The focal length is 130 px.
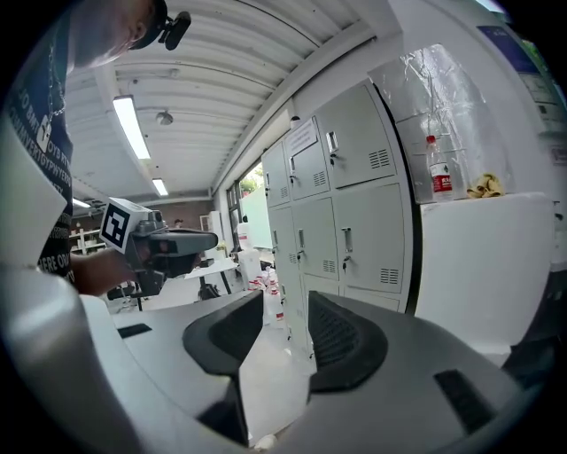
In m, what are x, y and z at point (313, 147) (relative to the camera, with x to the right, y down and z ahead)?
(0.148, -0.416, 0.640)

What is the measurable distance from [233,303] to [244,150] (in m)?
2.77

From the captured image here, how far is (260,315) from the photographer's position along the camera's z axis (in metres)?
0.10

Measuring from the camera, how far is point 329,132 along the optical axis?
547 millimetres

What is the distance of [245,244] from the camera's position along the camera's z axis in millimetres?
2303

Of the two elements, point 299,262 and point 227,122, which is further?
point 227,122

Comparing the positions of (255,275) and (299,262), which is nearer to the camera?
(299,262)

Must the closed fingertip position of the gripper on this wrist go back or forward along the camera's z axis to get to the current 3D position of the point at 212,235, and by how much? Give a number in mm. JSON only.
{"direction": "forward", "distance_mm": 102}

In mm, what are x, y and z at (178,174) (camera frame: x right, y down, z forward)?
(-2882, -1420, 2937)

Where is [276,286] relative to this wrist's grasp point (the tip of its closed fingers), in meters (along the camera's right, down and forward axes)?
(-0.097, 0.718, 1.523)

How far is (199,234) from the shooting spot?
19.5cm

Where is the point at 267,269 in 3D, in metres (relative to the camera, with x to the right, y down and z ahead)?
(-0.296, 0.741, 2.266)

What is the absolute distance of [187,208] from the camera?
436.7 centimetres

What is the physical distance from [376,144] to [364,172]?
117 millimetres

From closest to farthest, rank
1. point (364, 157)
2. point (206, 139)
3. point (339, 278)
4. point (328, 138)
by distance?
1. point (364, 157)
2. point (328, 138)
3. point (339, 278)
4. point (206, 139)

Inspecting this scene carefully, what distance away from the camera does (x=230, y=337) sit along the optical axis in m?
0.06

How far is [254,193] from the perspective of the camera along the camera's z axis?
295.1 cm

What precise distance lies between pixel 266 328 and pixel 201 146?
10.684ft

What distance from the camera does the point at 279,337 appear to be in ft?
4.29

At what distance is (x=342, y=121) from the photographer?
1.579ft

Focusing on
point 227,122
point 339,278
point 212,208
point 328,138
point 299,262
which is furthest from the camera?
point 212,208

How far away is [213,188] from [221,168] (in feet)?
4.58

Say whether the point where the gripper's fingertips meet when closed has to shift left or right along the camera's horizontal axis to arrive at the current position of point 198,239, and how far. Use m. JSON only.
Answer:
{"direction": "left", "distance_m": 0.132}

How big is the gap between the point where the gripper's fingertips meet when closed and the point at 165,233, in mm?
206

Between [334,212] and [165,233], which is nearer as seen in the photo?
[165,233]

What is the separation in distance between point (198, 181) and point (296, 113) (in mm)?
3890

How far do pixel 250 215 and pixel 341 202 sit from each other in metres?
2.96
